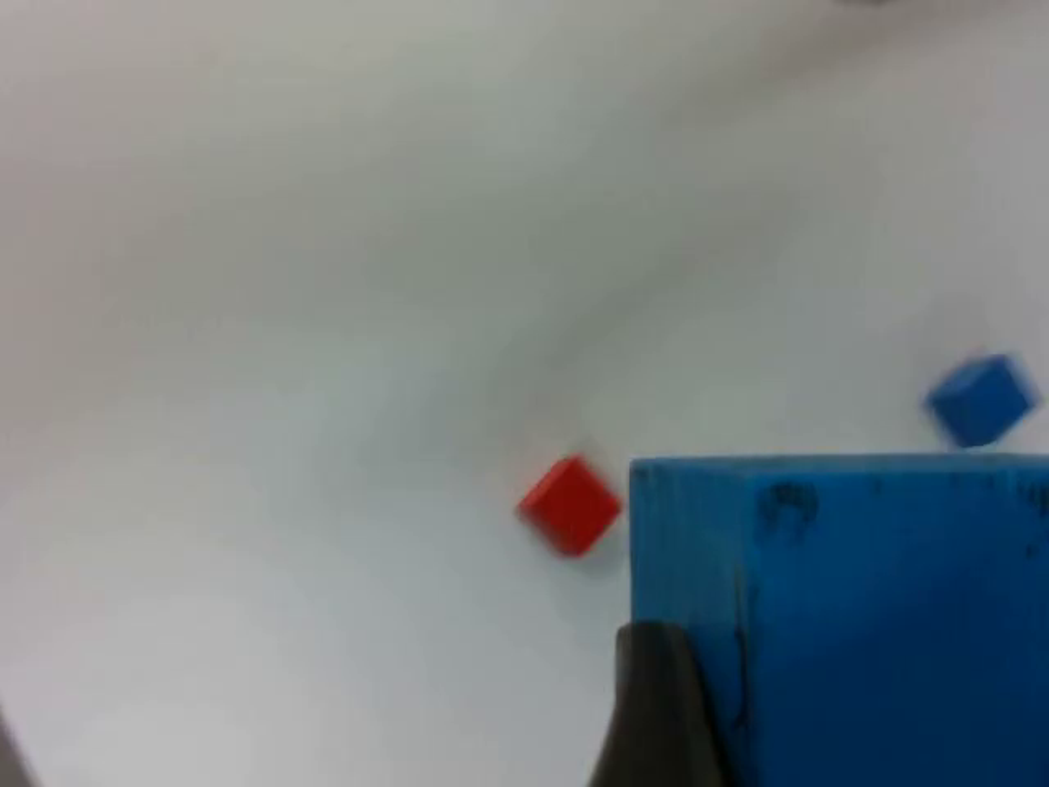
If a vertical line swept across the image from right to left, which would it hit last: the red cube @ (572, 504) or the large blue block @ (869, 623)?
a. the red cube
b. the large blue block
a. the red cube
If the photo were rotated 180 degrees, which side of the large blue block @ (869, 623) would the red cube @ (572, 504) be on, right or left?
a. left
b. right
b. right
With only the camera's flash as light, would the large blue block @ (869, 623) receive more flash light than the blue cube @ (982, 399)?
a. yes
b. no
a. yes
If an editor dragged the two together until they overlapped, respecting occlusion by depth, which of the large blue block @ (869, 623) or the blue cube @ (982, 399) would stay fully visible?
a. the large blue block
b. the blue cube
a. the large blue block
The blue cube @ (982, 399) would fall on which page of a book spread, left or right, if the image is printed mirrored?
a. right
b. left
b. left
